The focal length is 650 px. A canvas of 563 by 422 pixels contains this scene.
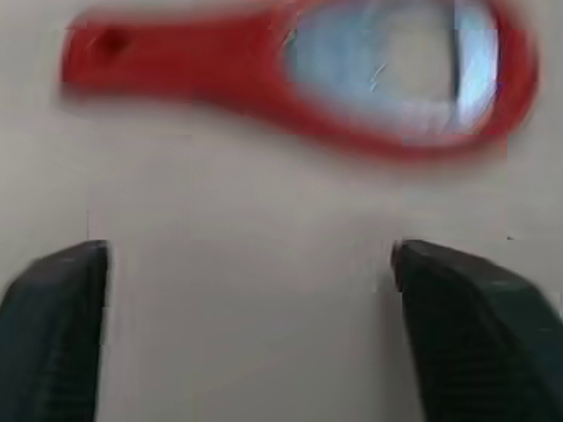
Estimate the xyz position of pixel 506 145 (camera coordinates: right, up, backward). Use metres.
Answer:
(0.036, 0.011, -0.110)

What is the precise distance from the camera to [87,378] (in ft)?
0.263

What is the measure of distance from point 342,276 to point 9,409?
0.204 ft

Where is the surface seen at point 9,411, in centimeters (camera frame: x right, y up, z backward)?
(-2.6, -1.9, -5.9)

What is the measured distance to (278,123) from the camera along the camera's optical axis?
0.115 meters

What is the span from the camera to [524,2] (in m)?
0.121

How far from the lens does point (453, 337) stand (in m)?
0.086

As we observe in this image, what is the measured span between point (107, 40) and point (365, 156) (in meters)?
0.052

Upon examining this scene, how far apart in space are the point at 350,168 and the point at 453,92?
0.075ft

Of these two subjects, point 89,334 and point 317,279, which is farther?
point 317,279

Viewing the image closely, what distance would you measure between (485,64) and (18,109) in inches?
3.43

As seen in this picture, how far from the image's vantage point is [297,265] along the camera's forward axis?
110 millimetres

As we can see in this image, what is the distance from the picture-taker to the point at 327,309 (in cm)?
10.6

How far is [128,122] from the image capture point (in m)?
0.114

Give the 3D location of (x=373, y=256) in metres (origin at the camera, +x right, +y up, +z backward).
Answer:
(0.015, -0.008, -0.111)

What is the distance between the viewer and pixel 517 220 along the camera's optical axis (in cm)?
10.8

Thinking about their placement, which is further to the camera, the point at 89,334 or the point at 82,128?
the point at 82,128

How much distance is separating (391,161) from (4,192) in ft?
0.231

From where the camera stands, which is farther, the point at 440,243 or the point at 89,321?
the point at 440,243

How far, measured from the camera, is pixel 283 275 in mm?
109
